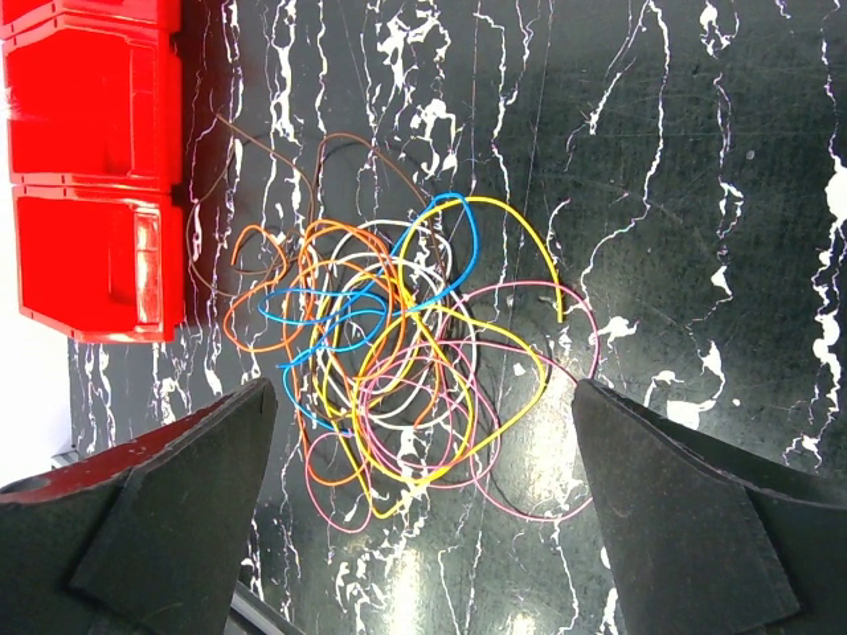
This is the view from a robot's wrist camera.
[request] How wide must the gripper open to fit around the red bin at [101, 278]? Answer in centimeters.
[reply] Approx. 11.9 centimeters.
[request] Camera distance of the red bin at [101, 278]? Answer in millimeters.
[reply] Approx. 528 millimeters.
